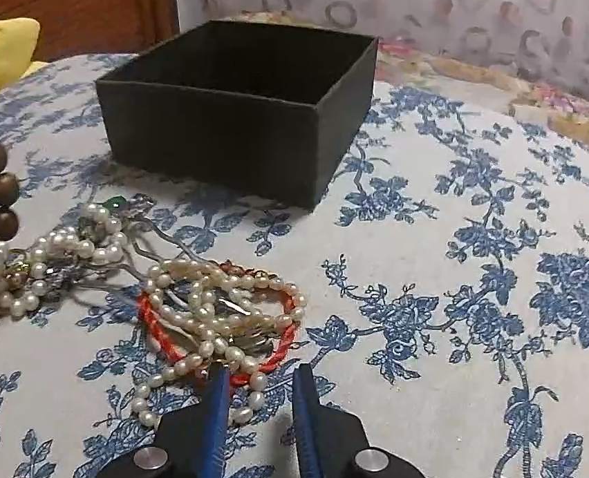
<question>By what amount is pixel <419, 179> deeper than pixel <512, 388>? [centimeters]</question>
<answer>9.6</answer>
<question>Of the two, pixel <44, 140> and pixel <187, 271>, which one is farther back?</question>
<answer>pixel <44, 140></answer>
<question>Looking at this photo, what's the depth of pixel <32, 144>? [centimeters]</question>
<answer>27.0</answer>
<question>Pixel <329, 23> and pixel <218, 394>: which one is nearer to the camera?</question>
<answer>pixel <218, 394></answer>
<question>Could you tell me how far apart pixel <419, 179> and pixel <218, 394> really are? [centimeters]</question>
<answer>17.8</answer>
<question>Please compute the straight-line distance between pixel <329, 23> and pixel <187, 271>. [centimeters]</question>
<answer>209.9</answer>
